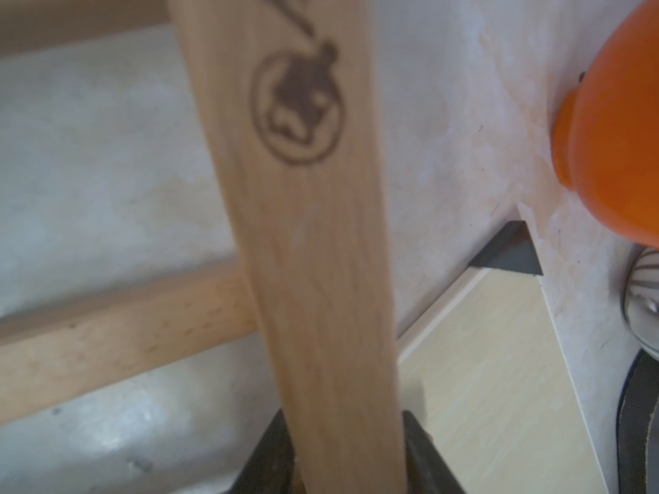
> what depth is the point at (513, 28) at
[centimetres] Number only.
12.3
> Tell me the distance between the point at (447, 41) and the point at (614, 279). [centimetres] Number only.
19.2
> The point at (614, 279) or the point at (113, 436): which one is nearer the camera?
point at (113, 436)
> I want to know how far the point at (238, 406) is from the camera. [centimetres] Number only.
9.6
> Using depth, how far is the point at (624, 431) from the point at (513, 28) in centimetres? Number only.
29.6
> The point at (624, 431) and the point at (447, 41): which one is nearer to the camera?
point at (447, 41)
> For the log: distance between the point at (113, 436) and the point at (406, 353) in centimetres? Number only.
10.7
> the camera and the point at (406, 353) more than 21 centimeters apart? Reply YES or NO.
NO.
